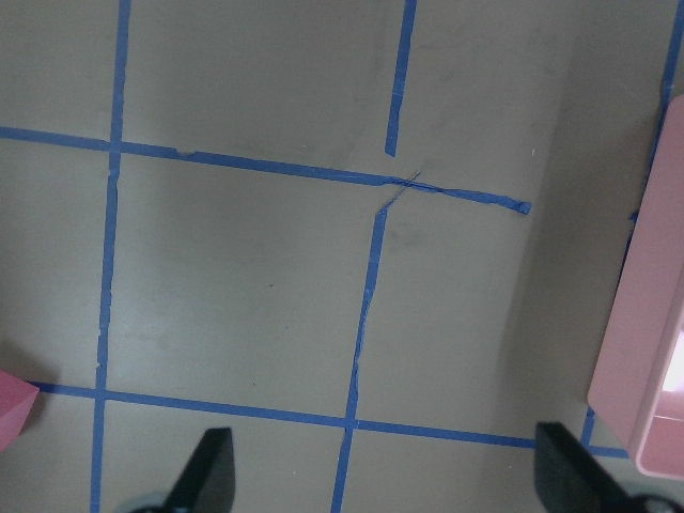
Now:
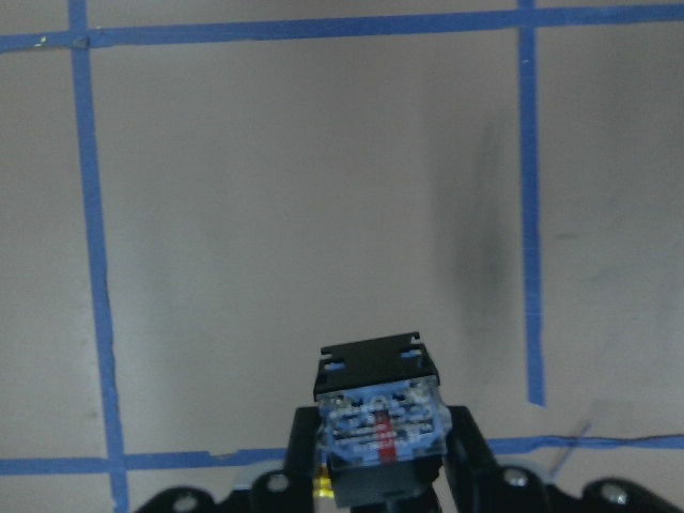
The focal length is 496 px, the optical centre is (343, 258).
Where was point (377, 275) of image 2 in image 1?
[302, 50]
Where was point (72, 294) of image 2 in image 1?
[102, 26]
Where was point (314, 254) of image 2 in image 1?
[264, 28]
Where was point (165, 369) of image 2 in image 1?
[156, 88]
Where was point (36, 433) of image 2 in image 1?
[65, 117]
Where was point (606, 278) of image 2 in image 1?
[445, 79]
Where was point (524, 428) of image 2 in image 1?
[379, 168]
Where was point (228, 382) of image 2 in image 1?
[196, 104]
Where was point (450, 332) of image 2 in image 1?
[342, 97]
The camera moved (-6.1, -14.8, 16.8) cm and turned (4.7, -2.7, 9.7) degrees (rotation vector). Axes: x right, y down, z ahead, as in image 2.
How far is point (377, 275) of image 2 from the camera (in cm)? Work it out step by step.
Match in image 1: (302, 50)
Lens distortion: small
Corrected for the turn = (302, 50) rotated by (-4.7, 2.7, -9.7) degrees = (296, 104)
Shift in y = 104 − 275 = -171 px
Pixels from centre = 104 − 258 = -154 px
Depth = (focal length × move down − pixels from centre × move ahead) ÷ shift = (496 × (-14.8) − (-154) × 16.8) ÷ (-171) = (-7340.8 − (-2587.2)) ÷ (-171) = -4753.6 ÷ (-171) = 27.8 cm
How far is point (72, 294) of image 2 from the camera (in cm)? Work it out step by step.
Match in image 1: (102, 26)
Lens distortion: small
Corrected for the turn = (102, 26) rotated by (-4.7, 2.7, -9.7) degrees = (107, 117)
Shift in y = 117 − 294 = -177 px
Pixels from centre = 117 − 258 = -141 px
Depth = (focal length × move down − pixels from centre × move ahead) ÷ shift = (496 × (-14.8) − (-141) × 16.8) ÷ (-177) = (-7340.8 − (-2368.8)) ÷ (-177) = -4972 ÷ (-177) = 28.1 cm
